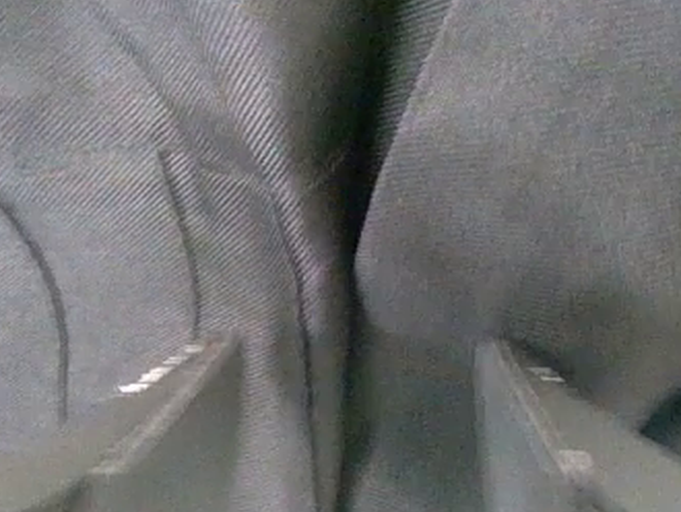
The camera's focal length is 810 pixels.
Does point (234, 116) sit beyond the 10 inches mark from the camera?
No
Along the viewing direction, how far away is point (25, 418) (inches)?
Roughly 8.8 inches
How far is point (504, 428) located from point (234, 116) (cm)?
Roughly 6.8 centimeters
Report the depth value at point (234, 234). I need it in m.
Roughly 0.158 meters
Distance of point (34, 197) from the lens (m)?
Roughly 0.180 meters
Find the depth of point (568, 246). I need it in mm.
Roughly 129 millimeters
